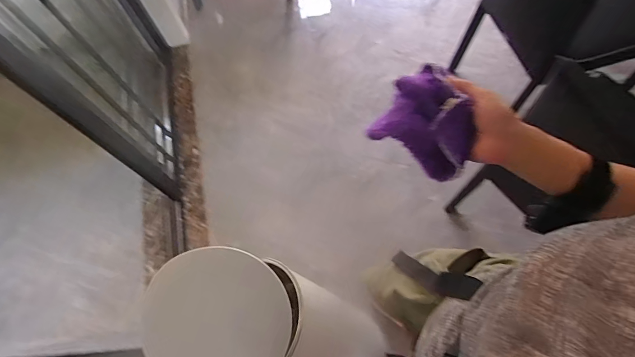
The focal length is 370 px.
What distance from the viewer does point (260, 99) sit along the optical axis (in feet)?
5.260

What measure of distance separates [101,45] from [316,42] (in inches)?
33.20

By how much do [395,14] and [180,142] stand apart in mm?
1084

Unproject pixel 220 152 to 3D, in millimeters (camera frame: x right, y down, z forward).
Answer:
(-393, -103, 1507)

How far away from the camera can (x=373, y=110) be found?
59.00 inches

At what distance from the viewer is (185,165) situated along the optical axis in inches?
59.50

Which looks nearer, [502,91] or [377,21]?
[502,91]

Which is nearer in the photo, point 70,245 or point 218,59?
point 70,245

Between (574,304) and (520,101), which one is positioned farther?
(520,101)

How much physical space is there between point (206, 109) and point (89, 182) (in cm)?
54.4

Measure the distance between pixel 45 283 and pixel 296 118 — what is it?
1131 mm

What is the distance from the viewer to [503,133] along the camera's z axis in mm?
423

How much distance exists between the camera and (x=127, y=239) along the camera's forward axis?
142.6cm

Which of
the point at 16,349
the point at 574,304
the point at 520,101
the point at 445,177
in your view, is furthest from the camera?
the point at 16,349

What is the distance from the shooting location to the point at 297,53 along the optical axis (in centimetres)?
165.1

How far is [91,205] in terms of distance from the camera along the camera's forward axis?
4.827 feet

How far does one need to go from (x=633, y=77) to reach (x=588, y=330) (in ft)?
4.426

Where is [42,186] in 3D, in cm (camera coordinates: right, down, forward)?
(-109.8, 3.2, 149.0)

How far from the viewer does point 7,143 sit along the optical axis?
5.109 ft

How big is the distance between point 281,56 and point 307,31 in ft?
0.583

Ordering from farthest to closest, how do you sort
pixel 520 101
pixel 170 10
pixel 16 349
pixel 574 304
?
pixel 170 10
pixel 16 349
pixel 520 101
pixel 574 304

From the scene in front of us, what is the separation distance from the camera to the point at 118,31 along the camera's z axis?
1372 mm

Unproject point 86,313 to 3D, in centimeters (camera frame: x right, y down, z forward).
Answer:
(-81.9, 47.7, 132.1)
